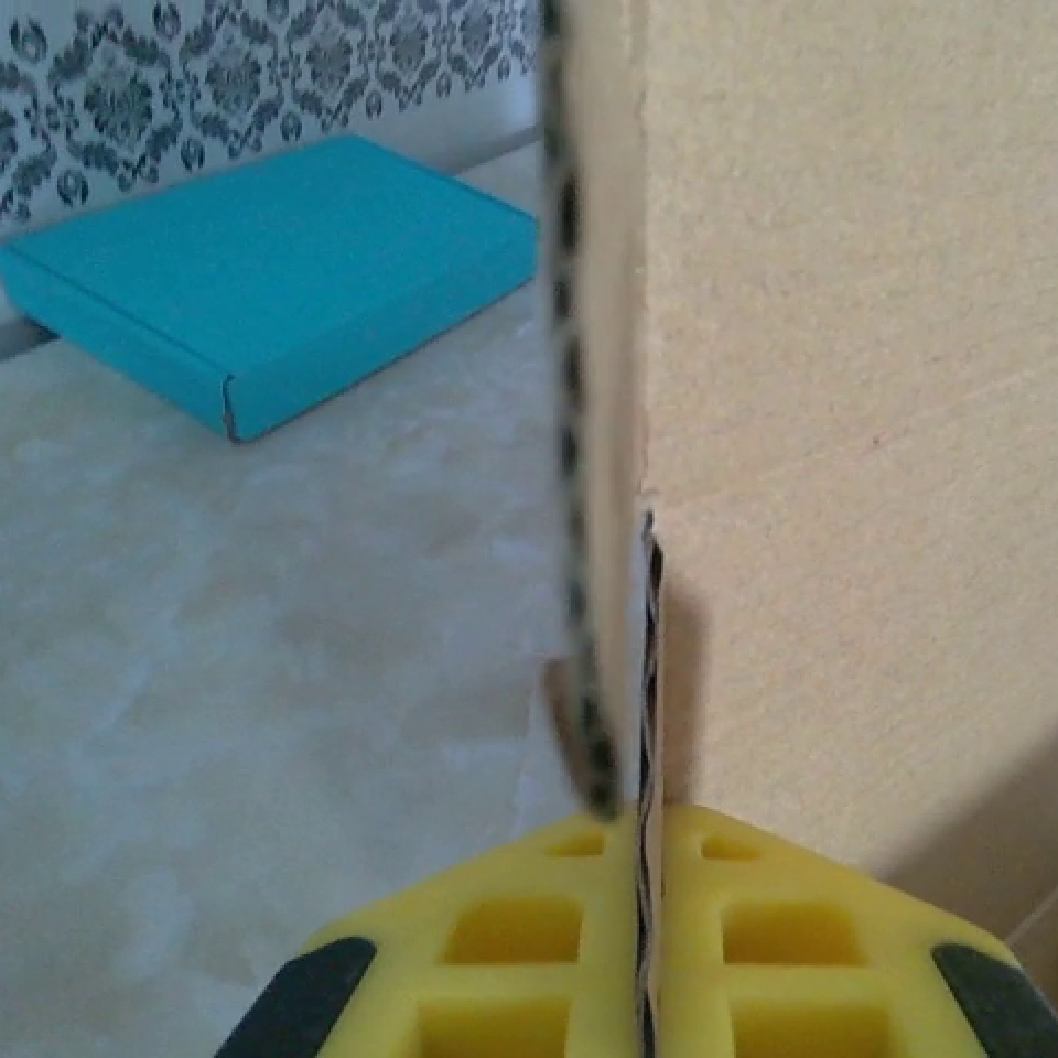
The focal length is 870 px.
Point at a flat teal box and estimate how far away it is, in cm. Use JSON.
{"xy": [261, 274], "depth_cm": 36.2}
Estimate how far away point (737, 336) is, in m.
0.07
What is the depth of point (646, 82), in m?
0.06
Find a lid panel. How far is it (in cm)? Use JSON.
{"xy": [946, 400], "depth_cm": 9.8}
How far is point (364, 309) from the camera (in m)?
0.36
